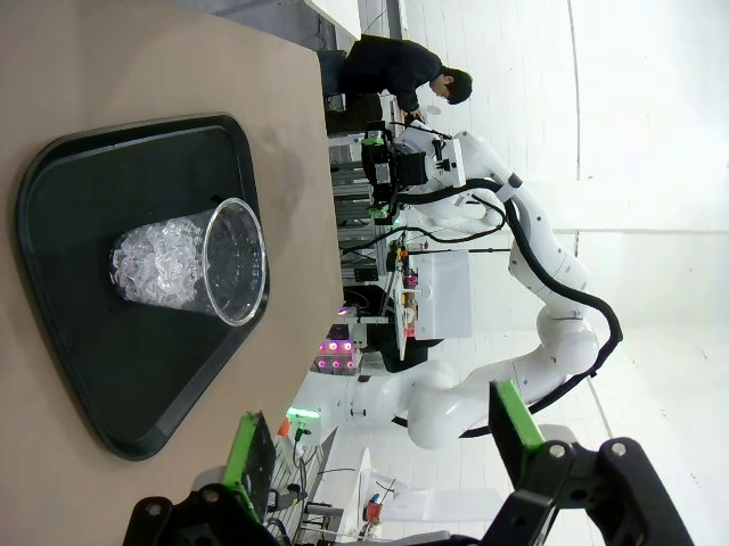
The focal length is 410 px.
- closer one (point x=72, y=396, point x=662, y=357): Point x=72, y=396
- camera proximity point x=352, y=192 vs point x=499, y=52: Point x=352, y=192
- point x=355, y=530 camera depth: 3.7 feet
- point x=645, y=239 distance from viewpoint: 11.8 feet
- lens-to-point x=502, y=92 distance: 11.0 feet
